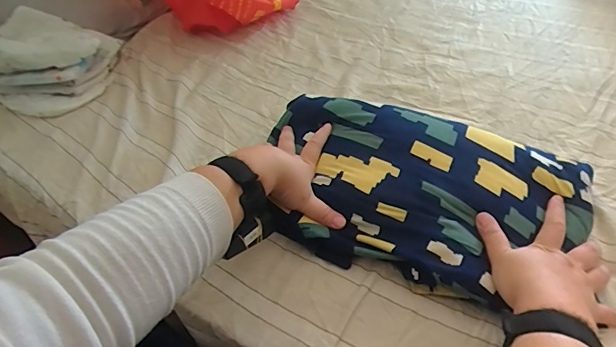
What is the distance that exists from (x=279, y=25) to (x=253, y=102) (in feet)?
0.99

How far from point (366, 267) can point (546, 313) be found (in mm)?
191

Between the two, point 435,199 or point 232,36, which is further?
point 232,36

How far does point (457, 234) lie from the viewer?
0.45 metres

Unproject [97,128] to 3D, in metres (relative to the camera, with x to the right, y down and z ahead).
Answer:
(-0.366, -0.079, 0.738)

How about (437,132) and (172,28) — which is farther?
(172,28)

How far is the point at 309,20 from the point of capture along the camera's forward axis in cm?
96.1

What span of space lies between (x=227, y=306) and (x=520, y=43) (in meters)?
0.73

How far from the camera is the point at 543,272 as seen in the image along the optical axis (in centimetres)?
38.0

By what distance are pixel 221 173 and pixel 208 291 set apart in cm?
15.2

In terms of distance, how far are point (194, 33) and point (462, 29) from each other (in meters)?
0.58

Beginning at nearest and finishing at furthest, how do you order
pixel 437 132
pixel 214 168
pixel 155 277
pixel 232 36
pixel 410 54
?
1. pixel 155 277
2. pixel 214 168
3. pixel 437 132
4. pixel 410 54
5. pixel 232 36

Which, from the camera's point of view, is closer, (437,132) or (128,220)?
(128,220)

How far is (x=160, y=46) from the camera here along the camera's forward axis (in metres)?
0.96

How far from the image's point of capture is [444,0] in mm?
978

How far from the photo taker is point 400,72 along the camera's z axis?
0.78m

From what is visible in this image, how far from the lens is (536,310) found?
0.34 m

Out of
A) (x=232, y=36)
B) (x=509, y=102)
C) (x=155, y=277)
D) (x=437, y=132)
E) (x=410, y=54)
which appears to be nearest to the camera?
(x=155, y=277)

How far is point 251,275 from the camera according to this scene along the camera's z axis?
1.604 feet

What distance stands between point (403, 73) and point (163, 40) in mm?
553

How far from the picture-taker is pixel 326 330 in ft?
1.43

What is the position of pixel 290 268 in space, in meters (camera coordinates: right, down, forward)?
(-0.020, 0.110, 0.489)

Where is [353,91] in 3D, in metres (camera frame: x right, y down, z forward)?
(0.080, -0.142, 0.735)
